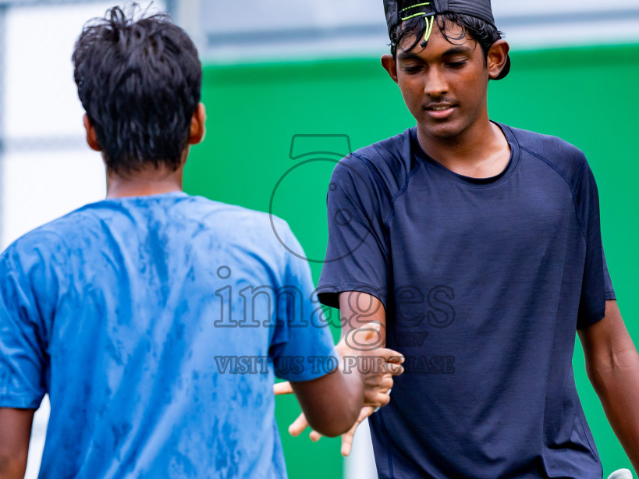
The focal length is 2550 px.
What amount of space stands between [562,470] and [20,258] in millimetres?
1456

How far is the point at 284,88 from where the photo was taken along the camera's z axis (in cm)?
1222

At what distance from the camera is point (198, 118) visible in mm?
4804

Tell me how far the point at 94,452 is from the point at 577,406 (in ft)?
5.00

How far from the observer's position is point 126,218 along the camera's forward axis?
4491 mm

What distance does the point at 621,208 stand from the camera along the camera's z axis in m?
11.4

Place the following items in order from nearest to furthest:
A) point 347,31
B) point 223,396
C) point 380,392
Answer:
point 223,396, point 380,392, point 347,31

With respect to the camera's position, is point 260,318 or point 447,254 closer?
point 260,318

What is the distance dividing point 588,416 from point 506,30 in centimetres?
295

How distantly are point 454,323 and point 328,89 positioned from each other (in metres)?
6.87

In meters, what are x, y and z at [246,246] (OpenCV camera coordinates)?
(-0.13, 0.01, 4.47)

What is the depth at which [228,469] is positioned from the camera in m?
4.34

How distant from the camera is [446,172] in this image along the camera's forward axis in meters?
5.60

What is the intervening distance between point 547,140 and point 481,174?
0.73 feet

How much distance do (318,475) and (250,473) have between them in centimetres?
722

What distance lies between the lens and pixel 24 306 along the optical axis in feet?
14.3

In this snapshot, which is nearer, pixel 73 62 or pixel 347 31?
pixel 73 62

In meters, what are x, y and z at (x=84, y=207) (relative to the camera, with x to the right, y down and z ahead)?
(-0.42, -0.06, 4.55)

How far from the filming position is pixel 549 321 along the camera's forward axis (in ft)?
17.7

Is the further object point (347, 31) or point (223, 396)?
point (347, 31)

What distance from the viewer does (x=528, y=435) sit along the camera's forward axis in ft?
17.3

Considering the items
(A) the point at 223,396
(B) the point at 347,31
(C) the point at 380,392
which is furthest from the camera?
(B) the point at 347,31

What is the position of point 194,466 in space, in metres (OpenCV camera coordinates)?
(-0.21, 0.38, 4.28)
